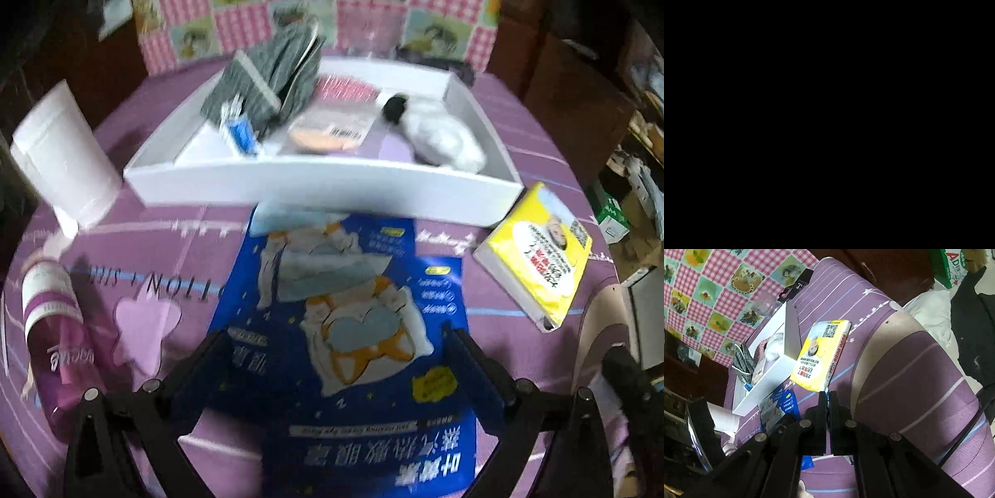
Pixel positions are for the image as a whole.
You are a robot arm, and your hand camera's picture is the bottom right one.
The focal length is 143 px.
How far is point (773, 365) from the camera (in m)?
0.21
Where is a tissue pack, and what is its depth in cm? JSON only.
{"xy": [820, 355], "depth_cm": 17.8}
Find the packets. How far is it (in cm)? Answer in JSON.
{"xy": [778, 406], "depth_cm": 22.0}
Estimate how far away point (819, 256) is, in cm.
44.3
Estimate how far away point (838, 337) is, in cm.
17.3
